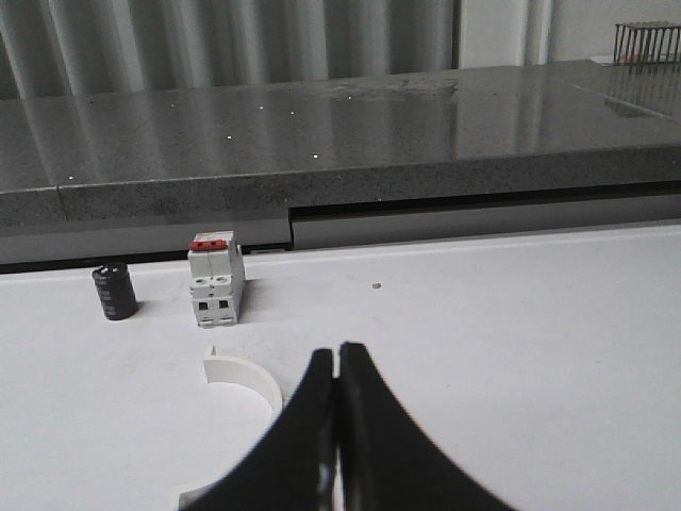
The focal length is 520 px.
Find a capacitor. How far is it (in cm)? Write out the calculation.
Location: (115, 293)
Edges: (107, 264), (124, 319)
Apparent size = √((124 − 107)² + (319 − 264)²) = 58 px
Physical size ≈ 5.3 cm
Distance from the camera = focal length × physical size ÷ apparent size = 520 × 5.3 ÷ 58 = 47.5 cm
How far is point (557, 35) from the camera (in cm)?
107.4
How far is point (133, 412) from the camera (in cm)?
38.1
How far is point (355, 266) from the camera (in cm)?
55.6
